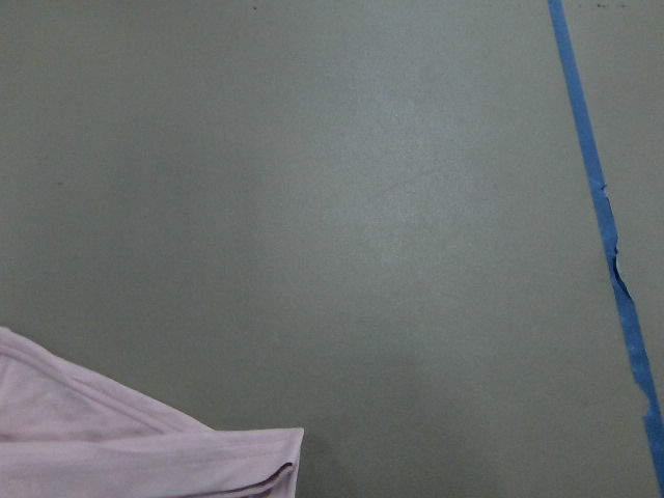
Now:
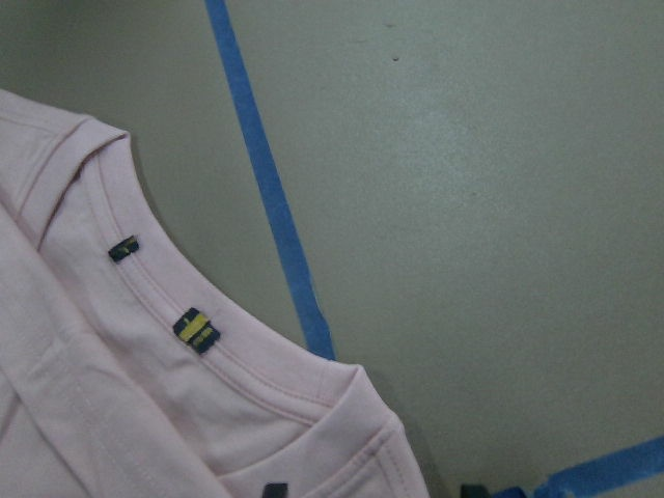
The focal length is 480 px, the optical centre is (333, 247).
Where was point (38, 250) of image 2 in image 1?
out of view
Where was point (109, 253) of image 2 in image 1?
out of view
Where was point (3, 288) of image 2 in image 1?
out of view
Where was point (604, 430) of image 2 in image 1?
out of view
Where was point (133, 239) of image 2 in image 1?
out of view
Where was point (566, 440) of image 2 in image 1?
out of view
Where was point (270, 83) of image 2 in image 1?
out of view
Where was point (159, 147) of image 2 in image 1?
out of view
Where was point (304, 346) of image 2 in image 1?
out of view
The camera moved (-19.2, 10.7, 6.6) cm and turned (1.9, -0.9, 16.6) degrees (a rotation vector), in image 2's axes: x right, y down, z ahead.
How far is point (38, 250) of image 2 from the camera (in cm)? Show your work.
Same point in image 1: out of view, so can't triangulate
Depth: about 20.9 cm
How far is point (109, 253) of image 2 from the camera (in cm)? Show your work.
Same point in image 1: out of view, so can't triangulate
Depth: about 20.3 cm
